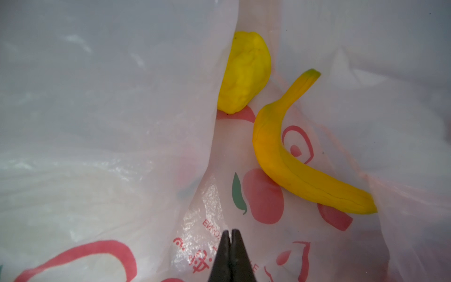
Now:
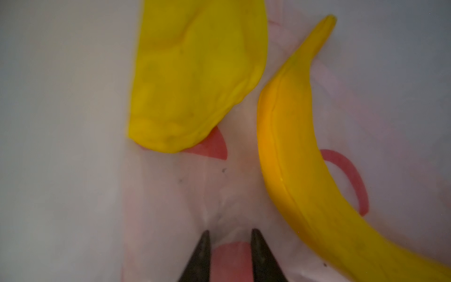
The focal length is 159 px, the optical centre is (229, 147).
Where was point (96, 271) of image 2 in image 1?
[193, 167]
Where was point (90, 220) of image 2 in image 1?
[190, 138]
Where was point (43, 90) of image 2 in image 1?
[165, 70]
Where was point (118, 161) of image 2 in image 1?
[205, 107]
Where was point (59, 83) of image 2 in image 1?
[174, 67]
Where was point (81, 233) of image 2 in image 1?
[184, 146]
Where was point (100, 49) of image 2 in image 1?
[196, 54]
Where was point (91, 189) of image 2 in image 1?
[190, 121]
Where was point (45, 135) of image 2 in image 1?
[166, 92]
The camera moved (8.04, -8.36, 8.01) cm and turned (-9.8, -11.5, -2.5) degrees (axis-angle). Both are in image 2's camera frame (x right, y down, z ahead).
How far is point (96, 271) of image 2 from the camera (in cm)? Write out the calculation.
In image 1: (193, 167)
Lens distortion: small, but non-square pixels can throw off triangulation
Depth ≈ 10.0 cm
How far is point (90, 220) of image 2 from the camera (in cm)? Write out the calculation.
In image 1: (190, 138)
Lens distortion: small
Without the rotation = (190, 138) rotated by (9.8, 11.5, 2.5) degrees = (223, 110)
Parallax in x = 223 - 90 = 133 px
Pixels from centre = 223 - 229 = -6 px
Depth = (focal length · move right - pixels from centre · move ahead) / parallax = (159 · 8.04 - (-6) · 8.01) / 133 = (1278.36 - (-48.06)) / 133 = 1326.42 / 133 = 10.0 cm
